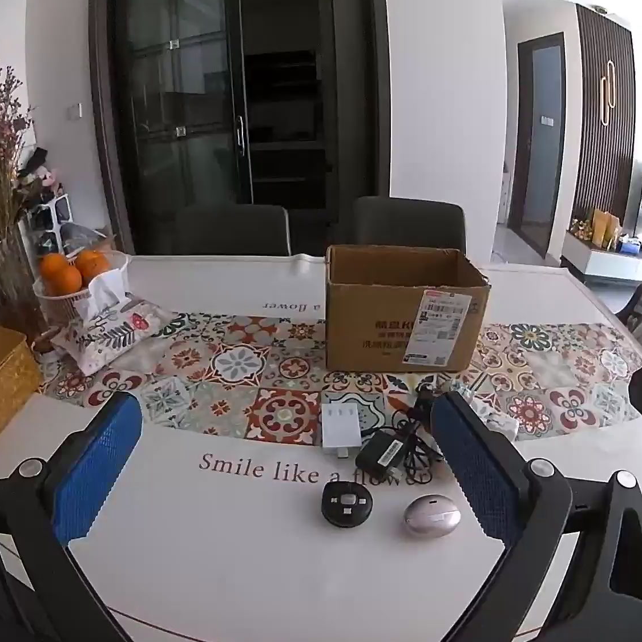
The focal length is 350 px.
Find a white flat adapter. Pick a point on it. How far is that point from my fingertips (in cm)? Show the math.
Where the fingertips would meet: pixel (285, 386), depth ~ 13.1 cm
White flat adapter: pixel (340, 423), depth ~ 42.8 cm
Forward = object depth - fingertip depth = 42.8 - 13.1 = 29.7 cm
Right of the fingertips ~ 7.1 cm
Down from the fingertips ~ 13.1 cm
Distance = sqrt(forward**2 + right**2 + down**2) = sqrt(29.7**2 + 7.1**2 + 13.1**2) = 33.2 cm
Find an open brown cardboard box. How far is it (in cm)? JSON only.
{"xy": [404, 318], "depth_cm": 47.0}
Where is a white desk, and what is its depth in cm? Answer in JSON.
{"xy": [233, 563], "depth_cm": 28.0}
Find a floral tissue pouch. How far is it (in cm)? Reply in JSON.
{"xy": [113, 329], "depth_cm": 57.2}
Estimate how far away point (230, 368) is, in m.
0.559
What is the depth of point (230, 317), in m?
0.699
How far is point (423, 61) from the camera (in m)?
1.268
